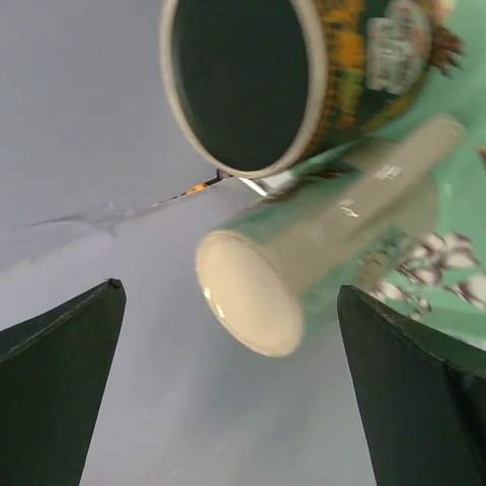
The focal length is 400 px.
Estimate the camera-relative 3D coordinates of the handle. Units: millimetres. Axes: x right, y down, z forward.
[90, -50, 186]

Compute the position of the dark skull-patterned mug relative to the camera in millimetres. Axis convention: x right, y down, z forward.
[14, -70, 168]

